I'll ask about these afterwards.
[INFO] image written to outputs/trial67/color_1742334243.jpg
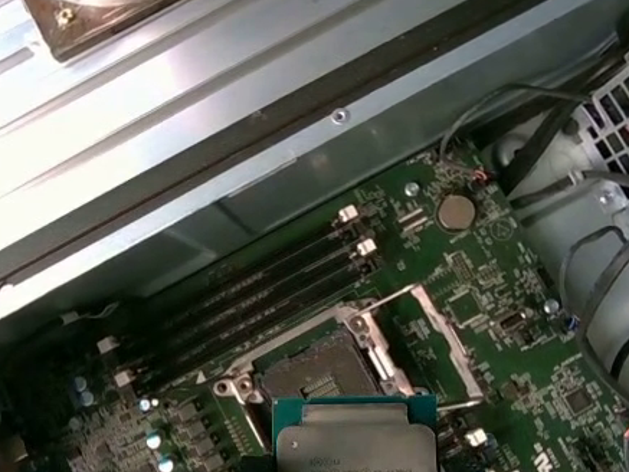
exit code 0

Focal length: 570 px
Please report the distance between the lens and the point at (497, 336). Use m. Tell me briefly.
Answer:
It's about 0.311 metres away.
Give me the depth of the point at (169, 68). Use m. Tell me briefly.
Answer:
Roughly 0.343 metres.
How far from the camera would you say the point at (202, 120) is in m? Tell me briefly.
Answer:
Maybe 0.338 metres.
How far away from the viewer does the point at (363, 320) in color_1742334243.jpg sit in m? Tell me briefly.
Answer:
0.306 metres from the camera.
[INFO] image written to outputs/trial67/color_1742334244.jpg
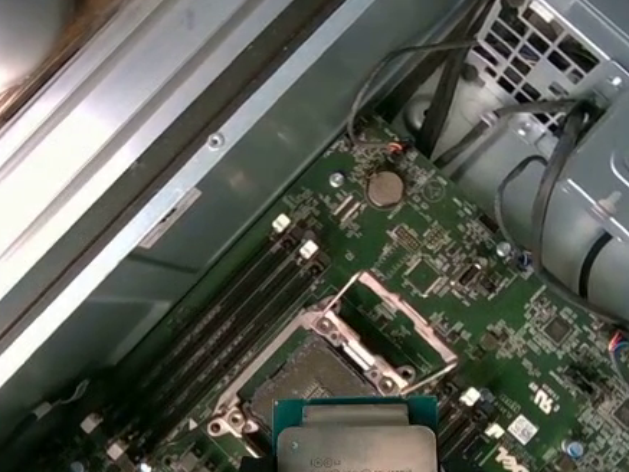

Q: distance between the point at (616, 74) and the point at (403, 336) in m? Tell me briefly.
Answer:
I'd say 0.165 metres.
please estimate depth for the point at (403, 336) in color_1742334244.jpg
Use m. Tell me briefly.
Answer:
Somewhere near 0.313 metres.
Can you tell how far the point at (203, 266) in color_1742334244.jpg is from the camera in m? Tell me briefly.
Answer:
Around 0.315 metres.
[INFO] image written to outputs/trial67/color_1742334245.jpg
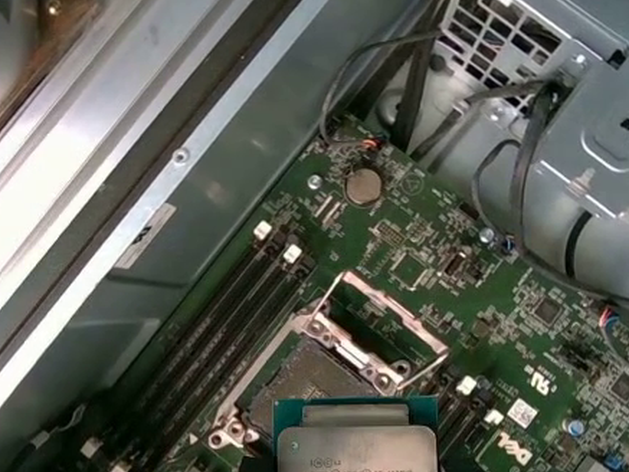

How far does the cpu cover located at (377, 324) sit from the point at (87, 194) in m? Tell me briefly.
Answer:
Around 0.192 metres.
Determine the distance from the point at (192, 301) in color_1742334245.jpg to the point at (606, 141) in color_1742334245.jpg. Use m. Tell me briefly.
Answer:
Best guess: 0.221 metres.
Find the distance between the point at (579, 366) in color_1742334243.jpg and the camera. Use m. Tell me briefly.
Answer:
The point at (579, 366) in color_1742334243.jpg sits about 0.308 metres away.
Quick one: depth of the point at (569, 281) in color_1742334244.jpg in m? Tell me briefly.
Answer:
It's 0.321 metres away.
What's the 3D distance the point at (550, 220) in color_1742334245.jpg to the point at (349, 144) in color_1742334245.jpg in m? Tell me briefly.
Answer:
approx 0.124 metres
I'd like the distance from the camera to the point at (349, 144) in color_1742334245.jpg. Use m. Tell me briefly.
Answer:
Maybe 0.325 metres.
